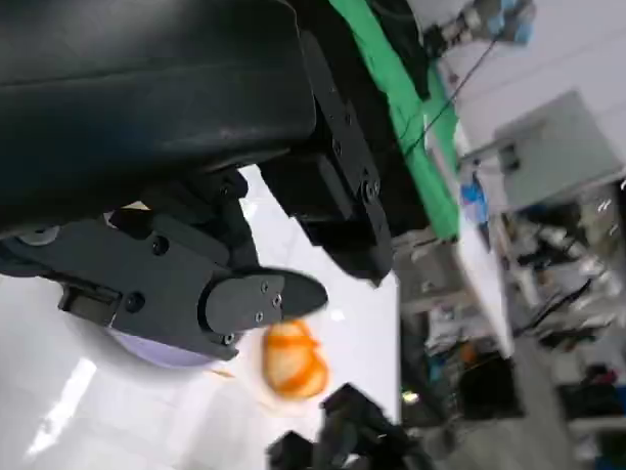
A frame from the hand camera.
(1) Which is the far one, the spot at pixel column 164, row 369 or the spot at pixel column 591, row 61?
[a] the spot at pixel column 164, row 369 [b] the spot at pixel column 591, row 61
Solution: [b] the spot at pixel column 591, row 61
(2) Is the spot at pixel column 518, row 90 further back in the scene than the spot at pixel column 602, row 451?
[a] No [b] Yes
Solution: [a] No
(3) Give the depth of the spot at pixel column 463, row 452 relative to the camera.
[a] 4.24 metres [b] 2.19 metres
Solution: [b] 2.19 metres
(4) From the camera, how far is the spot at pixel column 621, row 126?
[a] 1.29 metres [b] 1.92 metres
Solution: [b] 1.92 metres
